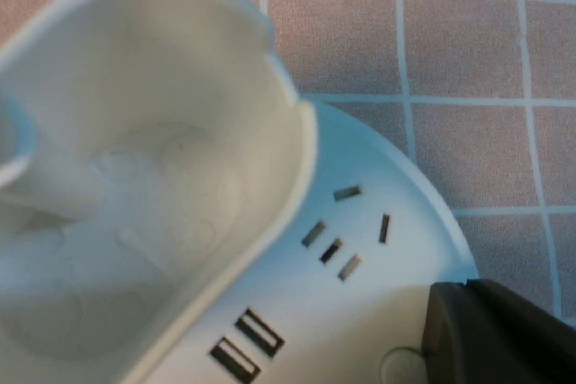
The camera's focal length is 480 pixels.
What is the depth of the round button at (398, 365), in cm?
12.0
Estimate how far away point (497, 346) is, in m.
0.09
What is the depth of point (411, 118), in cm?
15.6
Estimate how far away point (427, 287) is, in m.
0.12
